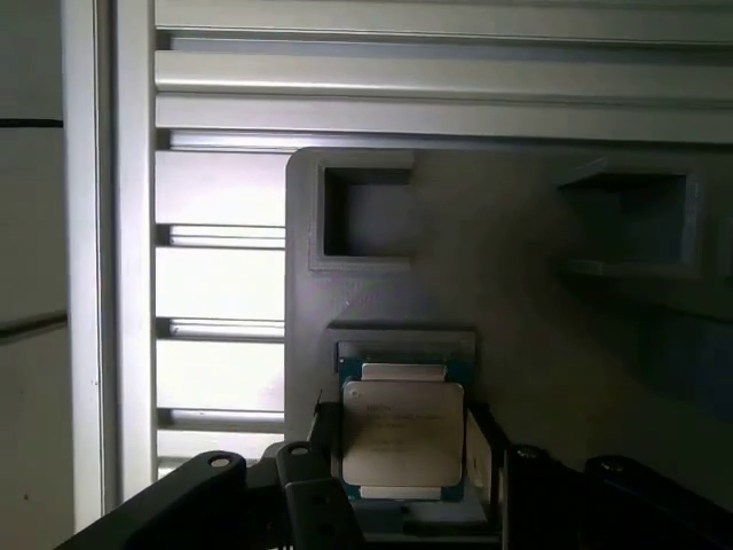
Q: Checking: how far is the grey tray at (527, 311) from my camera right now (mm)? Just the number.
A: 184
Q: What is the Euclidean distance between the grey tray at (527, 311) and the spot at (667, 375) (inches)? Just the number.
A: 2.1
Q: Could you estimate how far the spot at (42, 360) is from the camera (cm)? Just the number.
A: 104.0
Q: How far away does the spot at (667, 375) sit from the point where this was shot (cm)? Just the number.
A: 16.5
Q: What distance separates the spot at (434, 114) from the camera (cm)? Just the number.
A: 18.5
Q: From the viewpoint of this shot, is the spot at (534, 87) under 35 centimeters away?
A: Yes
